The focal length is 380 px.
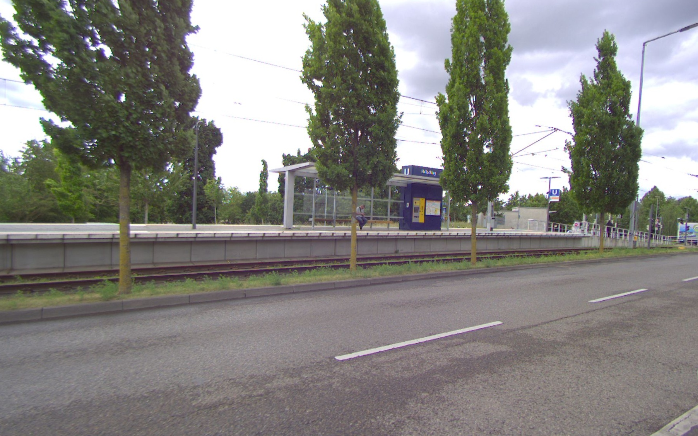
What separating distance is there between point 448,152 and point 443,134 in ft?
2.02

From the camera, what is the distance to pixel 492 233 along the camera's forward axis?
22299 millimetres

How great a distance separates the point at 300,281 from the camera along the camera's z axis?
793 cm

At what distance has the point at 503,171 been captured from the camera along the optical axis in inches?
482

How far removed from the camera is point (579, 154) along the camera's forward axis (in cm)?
1947

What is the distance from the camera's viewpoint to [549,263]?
13.3 meters

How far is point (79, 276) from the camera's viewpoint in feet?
33.2

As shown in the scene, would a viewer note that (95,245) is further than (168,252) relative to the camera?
No

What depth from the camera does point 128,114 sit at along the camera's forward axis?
6637 millimetres

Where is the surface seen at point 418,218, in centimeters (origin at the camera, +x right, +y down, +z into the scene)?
(402, 5, 2203)

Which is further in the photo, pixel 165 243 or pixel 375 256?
pixel 375 256

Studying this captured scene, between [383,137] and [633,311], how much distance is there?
6.16 meters

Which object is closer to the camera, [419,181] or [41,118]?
[41,118]

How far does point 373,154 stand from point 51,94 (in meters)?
6.64

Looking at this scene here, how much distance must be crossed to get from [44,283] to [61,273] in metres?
1.49

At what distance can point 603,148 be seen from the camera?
18378mm

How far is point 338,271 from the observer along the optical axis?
417 inches

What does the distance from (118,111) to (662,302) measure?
1081 cm

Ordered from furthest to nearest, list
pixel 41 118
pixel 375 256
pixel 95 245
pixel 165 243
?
pixel 375 256 → pixel 165 243 → pixel 95 245 → pixel 41 118

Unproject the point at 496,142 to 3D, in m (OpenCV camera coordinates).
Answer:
(4.78, -2.36, 12.37)

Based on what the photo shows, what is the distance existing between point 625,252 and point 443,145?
11.6 m

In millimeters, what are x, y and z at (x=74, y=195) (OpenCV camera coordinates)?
(-17786, -1381, 24657)

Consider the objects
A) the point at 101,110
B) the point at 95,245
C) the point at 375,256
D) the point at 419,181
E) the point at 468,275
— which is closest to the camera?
the point at 101,110
